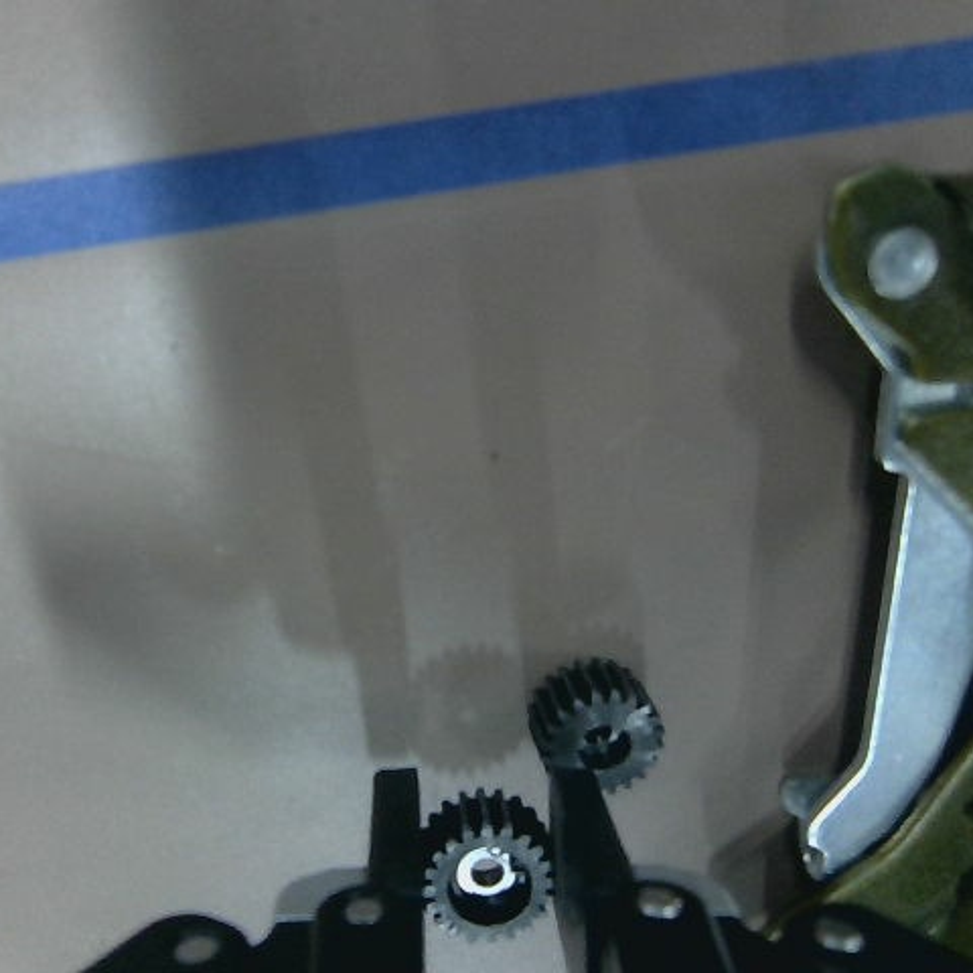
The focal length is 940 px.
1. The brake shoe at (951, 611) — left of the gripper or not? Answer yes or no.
No
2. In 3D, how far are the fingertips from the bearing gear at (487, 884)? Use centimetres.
1
